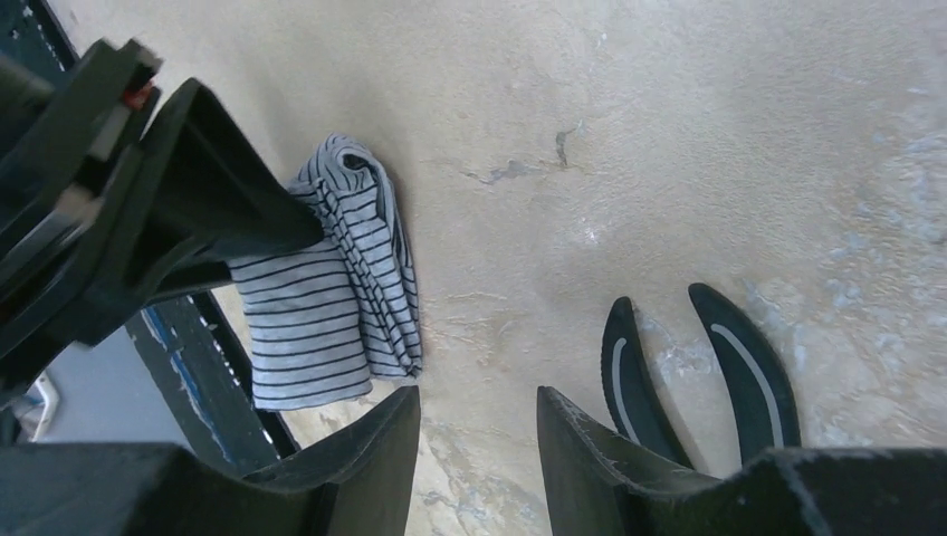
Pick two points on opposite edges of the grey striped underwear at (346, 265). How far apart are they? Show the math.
Real size ≈ 7.3 cm
Edges: (237, 286), (408, 254)
Size in pixels = √((408 − 237)² + (286 − 254)²) = 174 px
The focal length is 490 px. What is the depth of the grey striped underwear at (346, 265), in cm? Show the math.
Depth = focal length × real size ÷ size in pixels = 490 × 7.3 ÷ 174 = 20.6 cm
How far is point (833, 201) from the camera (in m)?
0.130
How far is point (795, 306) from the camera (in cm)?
14.3
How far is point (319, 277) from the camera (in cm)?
21.0
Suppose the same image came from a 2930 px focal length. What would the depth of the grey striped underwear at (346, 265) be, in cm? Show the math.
Depth = focal length × real size ÷ size in pixels = 2930 × 7.3 ÷ 174 = 122.9 cm
